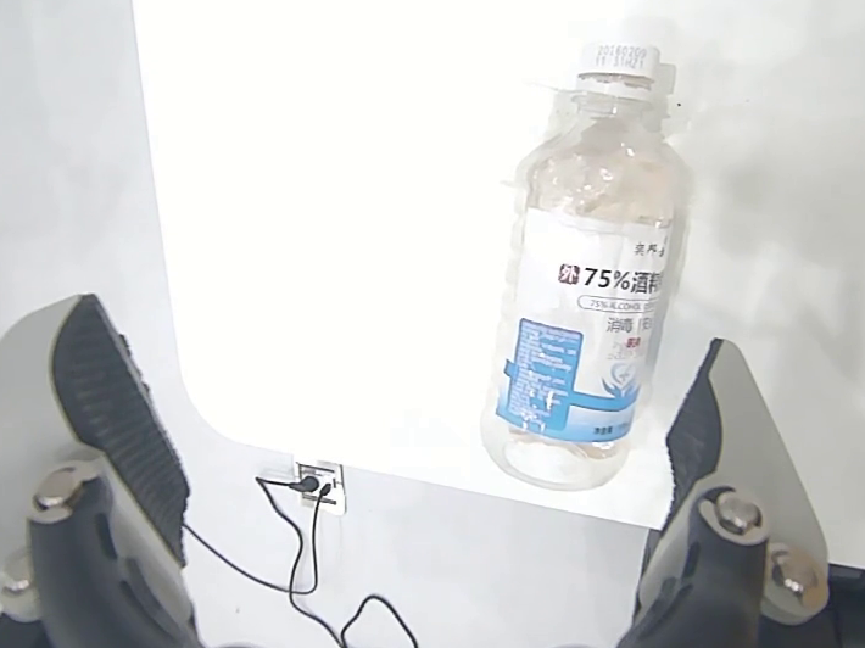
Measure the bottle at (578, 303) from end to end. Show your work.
Real size ≈ 17.8 cm
Edges: (545, 487), (627, 44)
Size in the image = √((627 − 545)² + (487 − 44)²) = 451 px
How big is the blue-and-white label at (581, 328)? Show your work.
Real size ≈ 8.7 cm
Edges: (565, 440), (598, 223)
Size in the image = √((598 − 565)² + (440 − 223)²) = 219 px
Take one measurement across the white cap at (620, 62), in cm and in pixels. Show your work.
Real size ≈ 2.8 cm
Edges: (580, 60), (658, 64)
Size in the image = √((658 − 580)² + (64 − 60)²) = 78 px
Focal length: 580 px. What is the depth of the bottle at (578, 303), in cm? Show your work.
Distance from the camera = focal length × real size / size in the image = 580 × 17.8 / 451 = 22.9 cm
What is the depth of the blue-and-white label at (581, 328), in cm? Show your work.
Distance from the camera = focal length × real size / size in the image = 580 × 8.7 / 219 = 23.0 cm
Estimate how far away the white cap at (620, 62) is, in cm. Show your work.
Distance from the camera = focal length × real size / size in the image = 580 × 2.8 / 78 = 20.8 cm
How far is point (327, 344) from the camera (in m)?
0.348
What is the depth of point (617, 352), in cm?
22.7
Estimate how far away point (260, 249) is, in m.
0.350
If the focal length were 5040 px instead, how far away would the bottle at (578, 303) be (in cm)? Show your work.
Distance from the camera = focal length × real size / size in the image = 5040 × 17.8 / 451 = 198.9 cm
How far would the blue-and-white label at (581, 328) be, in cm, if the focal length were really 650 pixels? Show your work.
Distance from the camera = focal length × real size / size in the image = 650 × 8.7 / 219 = 25.8 cm
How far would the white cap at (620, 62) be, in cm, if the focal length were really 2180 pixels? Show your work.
Distance from the camera = focal length × real size / size in the image = 2180 × 2.8 / 78 = 78.3 cm
